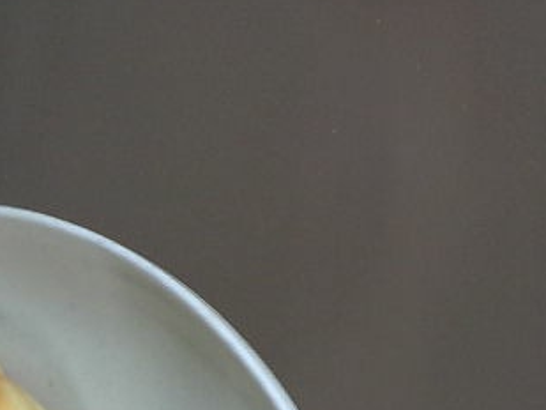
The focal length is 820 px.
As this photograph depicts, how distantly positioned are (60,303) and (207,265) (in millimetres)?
214

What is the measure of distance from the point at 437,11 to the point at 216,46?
0.117 metres

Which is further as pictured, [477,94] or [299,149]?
[299,149]

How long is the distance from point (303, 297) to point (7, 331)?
19.9 cm

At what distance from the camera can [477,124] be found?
0.357m

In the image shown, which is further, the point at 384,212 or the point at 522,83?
the point at 384,212

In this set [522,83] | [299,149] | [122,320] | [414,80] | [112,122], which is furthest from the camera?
[112,122]

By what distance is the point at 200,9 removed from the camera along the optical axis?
0.422 meters

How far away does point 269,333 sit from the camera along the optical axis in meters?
0.403

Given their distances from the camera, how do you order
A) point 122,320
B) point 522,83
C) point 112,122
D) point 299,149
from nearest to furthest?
point 122,320, point 522,83, point 299,149, point 112,122

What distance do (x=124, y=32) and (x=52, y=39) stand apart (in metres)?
0.048

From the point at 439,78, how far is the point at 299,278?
0.381 feet

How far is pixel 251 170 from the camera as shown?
40.8 centimetres

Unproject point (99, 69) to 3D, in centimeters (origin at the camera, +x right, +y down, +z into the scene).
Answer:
(-9.3, -7.3, 45.0)

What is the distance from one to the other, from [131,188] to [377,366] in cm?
16.0

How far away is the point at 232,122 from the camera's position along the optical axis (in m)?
0.413

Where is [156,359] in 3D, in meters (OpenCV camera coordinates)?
(-0.027, 0.036, 0.198)

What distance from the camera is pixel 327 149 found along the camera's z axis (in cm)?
39.0

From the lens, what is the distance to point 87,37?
0.454 metres

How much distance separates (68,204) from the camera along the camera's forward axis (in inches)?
18.06

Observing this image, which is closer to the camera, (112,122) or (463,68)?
(463,68)

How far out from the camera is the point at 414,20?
37.0 cm

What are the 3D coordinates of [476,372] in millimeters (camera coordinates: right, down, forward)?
(89, 74, 358)
